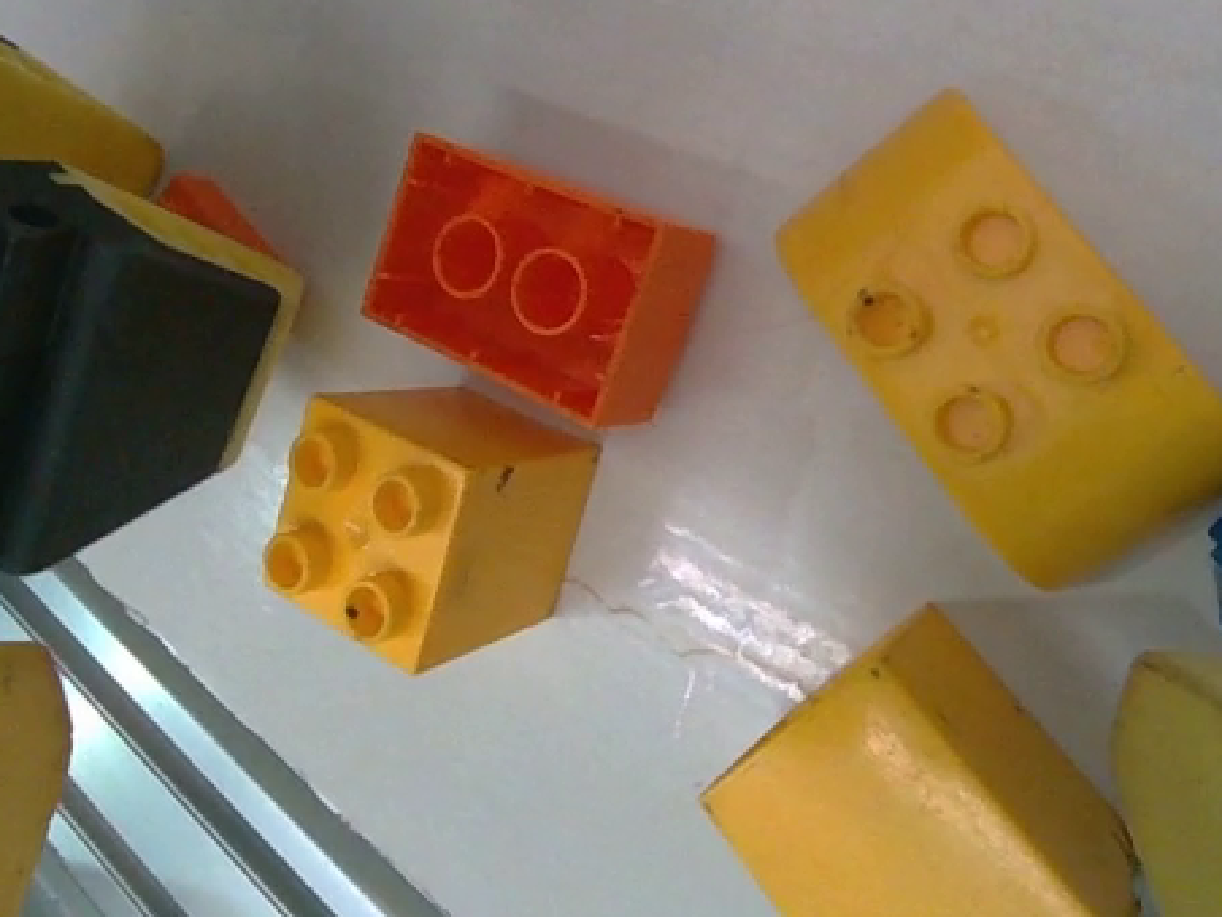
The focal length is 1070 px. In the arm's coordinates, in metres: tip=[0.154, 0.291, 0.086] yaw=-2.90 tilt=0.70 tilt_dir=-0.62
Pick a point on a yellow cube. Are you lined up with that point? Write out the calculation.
Yellow cube: pixel (433, 504)
Spot straight below the gripper: (830, 568)
Offset right in the picture ~ -0.044 m
Offset up in the picture ~ 0.011 m
Picture right, in the arm's axes = (cos(yaw), sin(yaw)) = (cos(-2.90), sin(-2.90)) = (-0.971, -0.239)
Picture up, in the arm's axes = (-sin(yaw), cos(yaw)) = (0.239, -0.971)
Move = offset right * picture right + offset up * picture up = -0.044 * (-0.971, -0.239) + 0.011 * (0.239, -0.971) = (0.045, 0.000) m
Goal = tip + move = (0.154, 0.291) + (0.045, 0.000) = (0.199, 0.291) m
Distance to move = sqrt(0.045**2 + 0.000**2) = 0.045 m
Lined up (within 0.02 m)? 0.045 >= 0.02, so no
